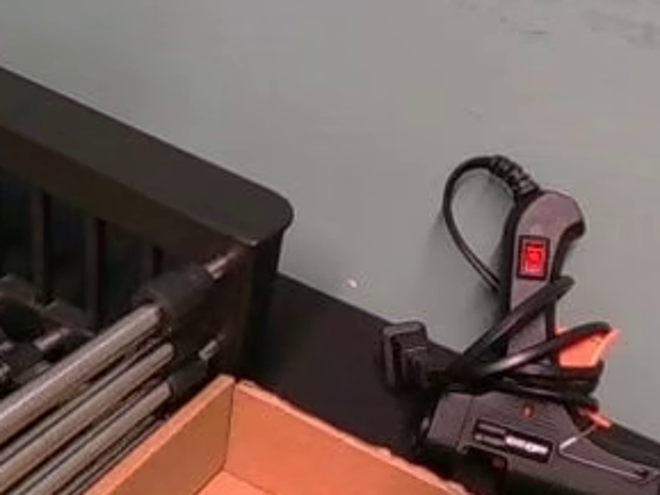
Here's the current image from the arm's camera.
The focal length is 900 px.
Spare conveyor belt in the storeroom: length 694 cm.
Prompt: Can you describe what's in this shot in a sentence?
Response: A black glue gun with an orange trigger and its cord wrapped around it lies on a dark surface near an open cardboard box, some metal rods and a black slatted bin.

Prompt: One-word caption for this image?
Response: Tools

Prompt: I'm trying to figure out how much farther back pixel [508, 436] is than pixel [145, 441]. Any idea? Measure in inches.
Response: 1.7 inches

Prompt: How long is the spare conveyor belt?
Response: The spare conveyor belt is 694 cm long.

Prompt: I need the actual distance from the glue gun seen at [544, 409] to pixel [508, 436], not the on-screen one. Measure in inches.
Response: 0.6 inches

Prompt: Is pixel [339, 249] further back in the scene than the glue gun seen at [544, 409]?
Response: yes

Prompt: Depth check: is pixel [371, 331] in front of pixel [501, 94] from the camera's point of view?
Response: no

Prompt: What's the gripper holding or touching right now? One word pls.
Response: Nothing

